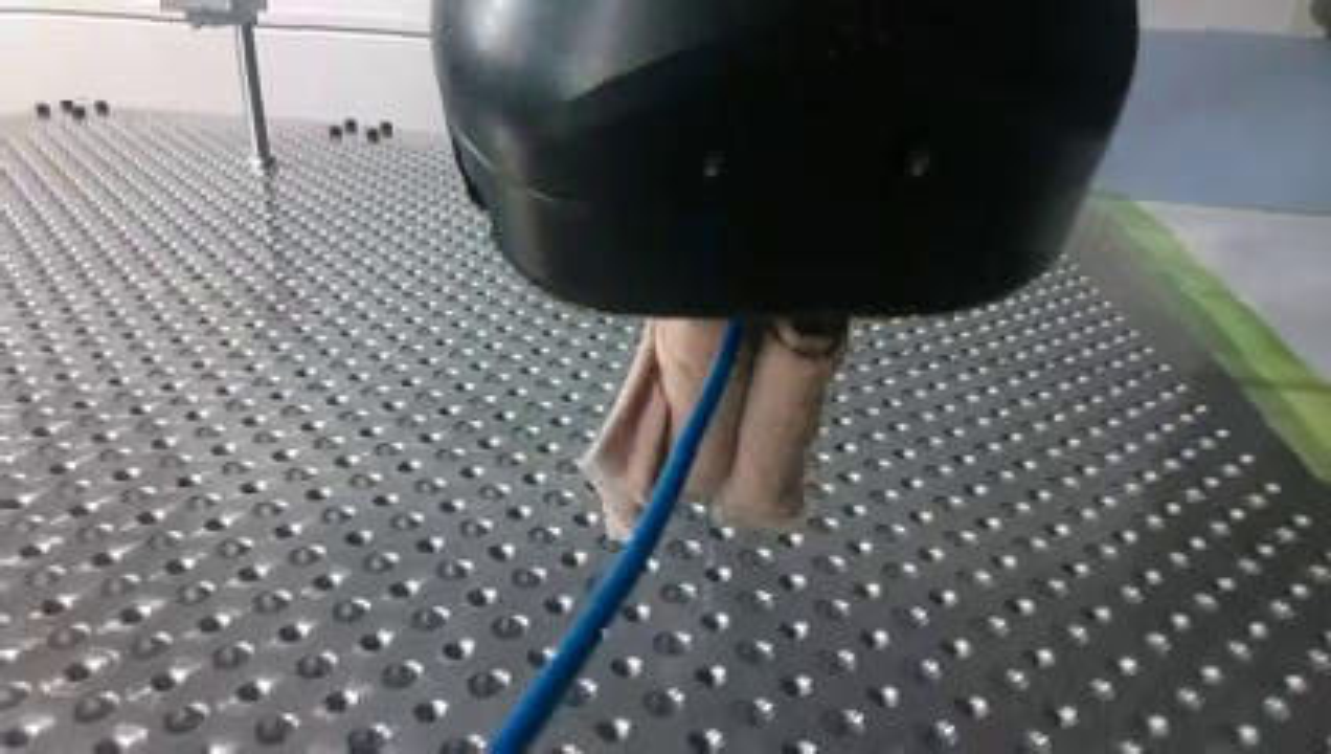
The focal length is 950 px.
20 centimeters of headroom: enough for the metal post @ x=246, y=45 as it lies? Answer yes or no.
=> yes
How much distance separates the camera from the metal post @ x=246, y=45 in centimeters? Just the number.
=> 60.2
